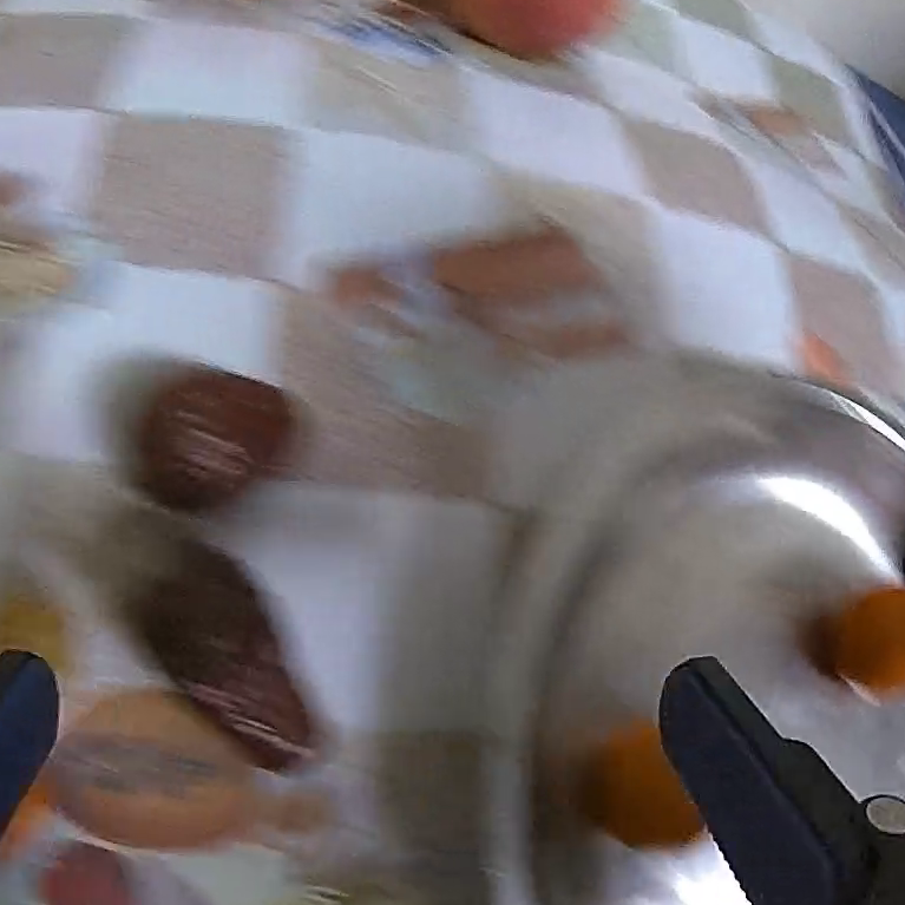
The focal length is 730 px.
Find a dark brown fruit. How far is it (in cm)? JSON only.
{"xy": [211, 431], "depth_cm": 16.4}
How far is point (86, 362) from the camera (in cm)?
19.3
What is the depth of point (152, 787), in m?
0.15
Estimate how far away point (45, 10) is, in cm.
24.3
